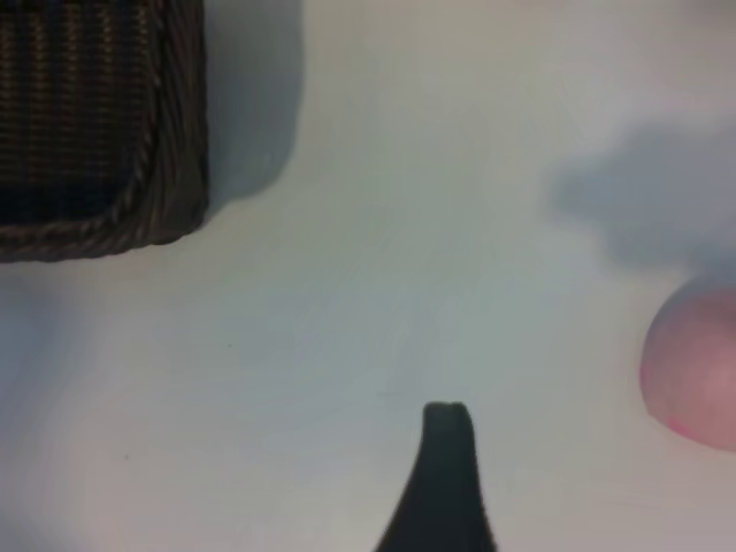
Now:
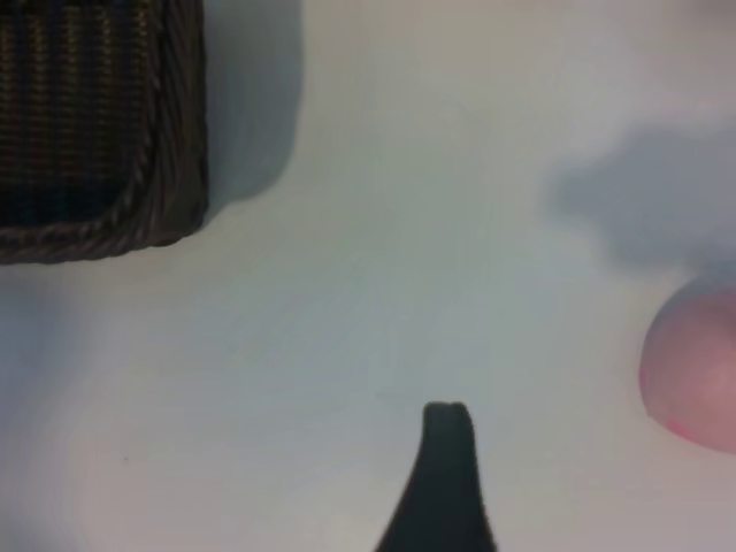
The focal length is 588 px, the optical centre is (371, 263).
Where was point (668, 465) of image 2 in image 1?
[668, 465]
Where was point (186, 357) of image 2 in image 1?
[186, 356]
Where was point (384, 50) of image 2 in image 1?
[385, 49]
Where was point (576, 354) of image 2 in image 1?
[576, 354]
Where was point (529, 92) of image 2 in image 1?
[530, 92]
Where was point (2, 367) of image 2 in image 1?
[0, 365]
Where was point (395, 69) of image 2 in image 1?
[396, 68]
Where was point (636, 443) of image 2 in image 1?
[636, 443]
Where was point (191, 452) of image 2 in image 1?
[190, 451]
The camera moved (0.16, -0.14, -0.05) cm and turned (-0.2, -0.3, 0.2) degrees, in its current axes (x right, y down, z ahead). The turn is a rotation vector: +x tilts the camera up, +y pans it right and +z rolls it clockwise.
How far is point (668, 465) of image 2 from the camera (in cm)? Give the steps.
Same point in image 1: (668, 465)
Lens distortion: small
Without the rotation = (668, 465) rotated by (0.2, 0.3, -0.2) degrees = (672, 462)
Disparity in x = 672 - 668 = 4 px, too small to triangulate
Estimated depth ≈ 29.4 cm
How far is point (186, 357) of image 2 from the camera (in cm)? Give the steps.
Same point in image 1: (186, 356)
Lens distortion: small
Without the rotation = (186, 356) rotated by (0.2, 0.3, -0.2) degrees = (190, 354)
Disparity in x = 190 - 186 = 4 px, too small to triangulate
Estimated depth ≈ 33.7 cm
